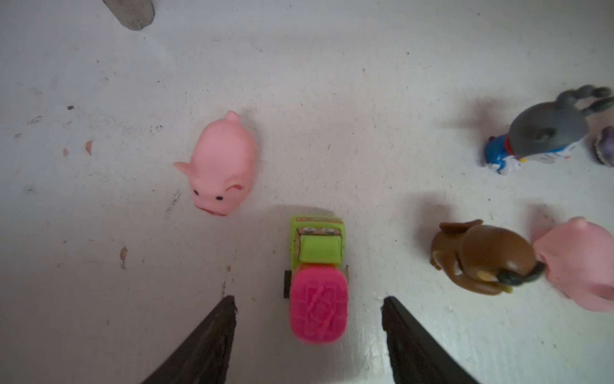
Would a gripper moving from the pink plastic pig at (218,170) to the brown figurine need to go leftward in the frame?
[a] no [b] yes
=> a
From which side should air be blown at the brown figurine to move it toward the photo's middle, right or left?
[a] left [b] right
=> b
Measuring the gap starting at the pink plastic pig and ending at the gripper, which direction would the ruler point, from the camera's view, left or right?
[a] left [b] right
=> b
